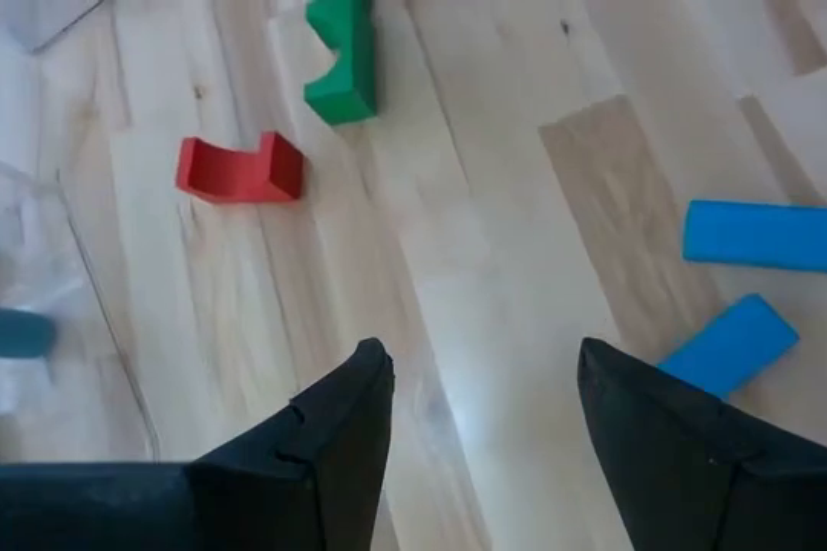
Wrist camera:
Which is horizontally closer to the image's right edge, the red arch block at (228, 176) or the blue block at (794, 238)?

the blue block

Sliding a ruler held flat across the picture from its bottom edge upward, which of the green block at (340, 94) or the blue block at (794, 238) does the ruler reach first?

the blue block

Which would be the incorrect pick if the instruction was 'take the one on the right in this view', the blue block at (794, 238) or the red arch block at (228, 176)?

the red arch block

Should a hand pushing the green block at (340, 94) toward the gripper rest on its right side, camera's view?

no

